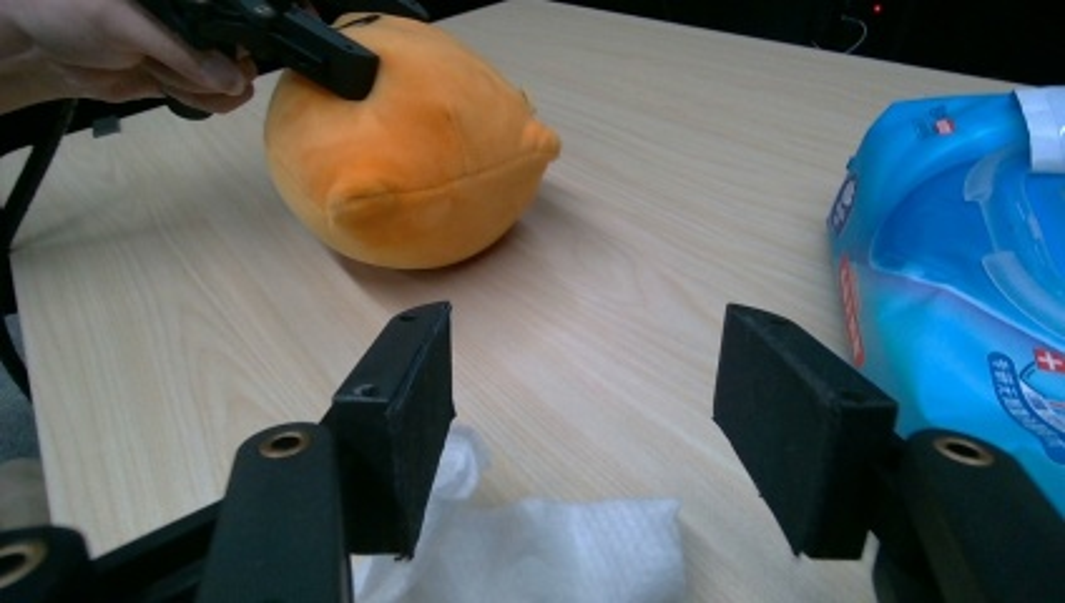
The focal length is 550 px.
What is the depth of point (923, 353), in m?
0.150
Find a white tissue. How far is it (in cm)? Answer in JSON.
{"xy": [523, 551], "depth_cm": 16.1}
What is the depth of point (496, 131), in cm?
24.1
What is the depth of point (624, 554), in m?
0.154
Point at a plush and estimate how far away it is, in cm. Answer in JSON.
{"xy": [408, 169], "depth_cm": 22.6}
